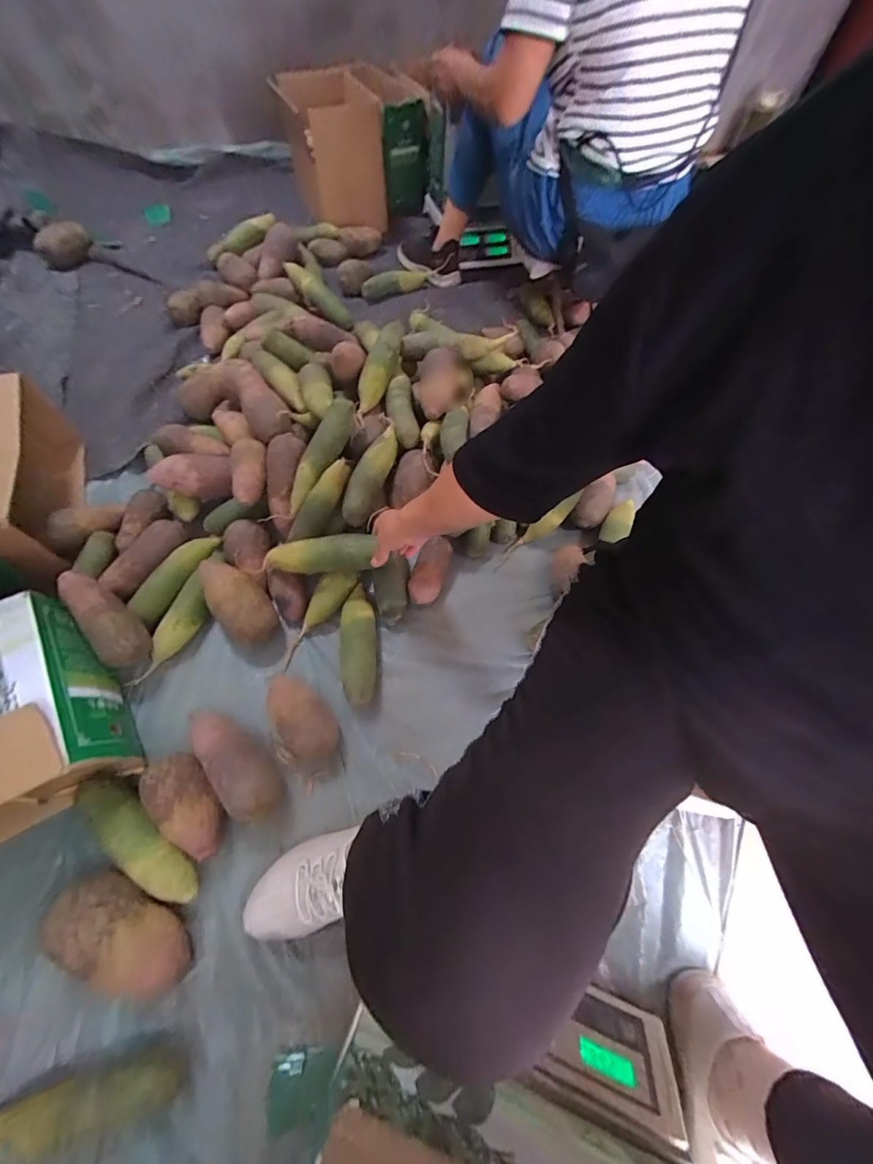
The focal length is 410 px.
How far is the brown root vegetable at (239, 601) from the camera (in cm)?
67.2
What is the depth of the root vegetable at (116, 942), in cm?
48.3
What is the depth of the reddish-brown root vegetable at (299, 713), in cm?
60.4
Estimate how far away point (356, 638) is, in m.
0.648
